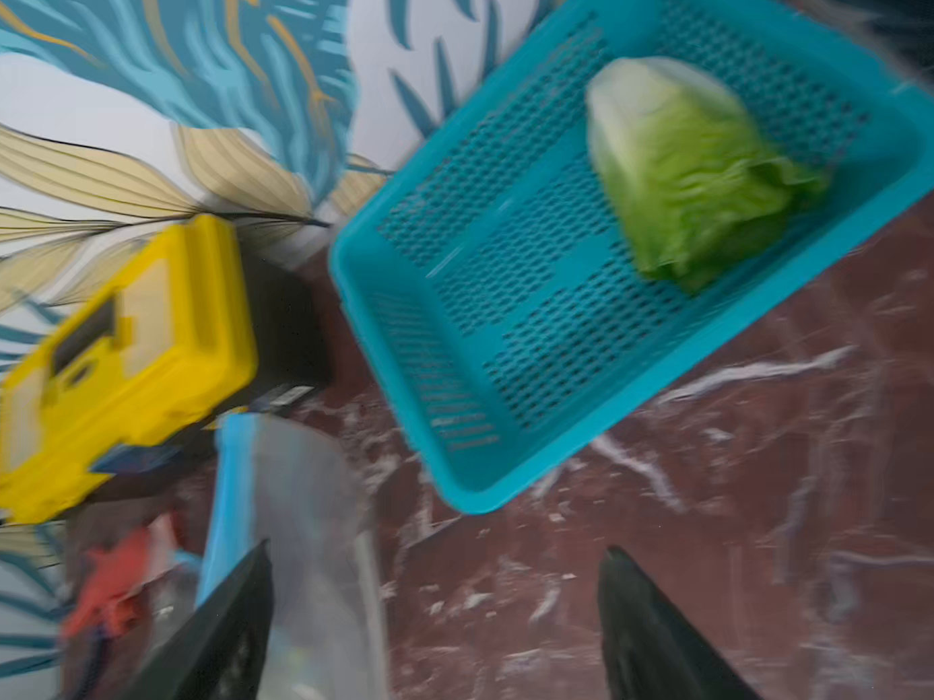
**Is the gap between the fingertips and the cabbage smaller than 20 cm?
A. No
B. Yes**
A.

